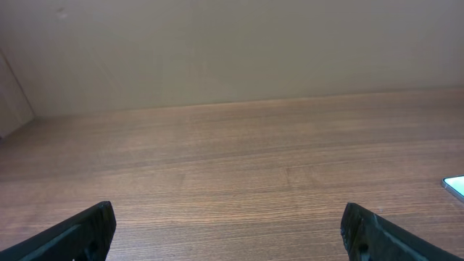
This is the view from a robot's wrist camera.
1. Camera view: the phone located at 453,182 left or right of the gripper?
Right
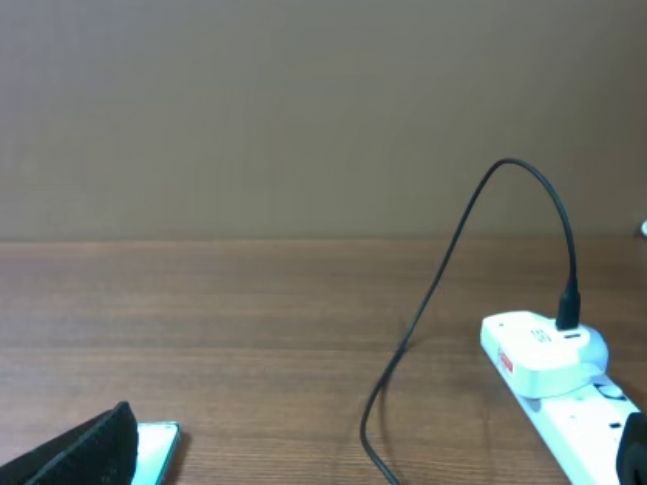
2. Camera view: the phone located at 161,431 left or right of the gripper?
Left
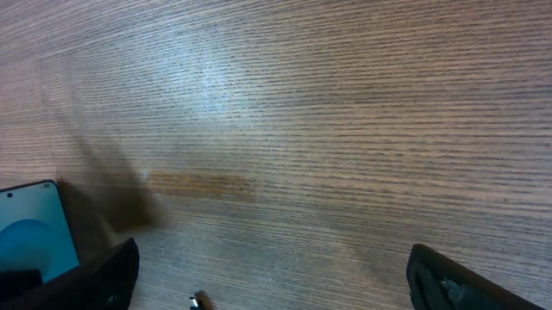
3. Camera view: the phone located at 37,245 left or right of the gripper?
Left
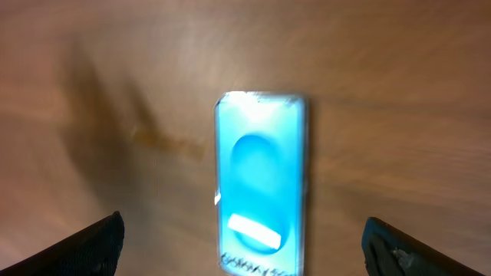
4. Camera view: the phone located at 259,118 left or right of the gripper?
Right
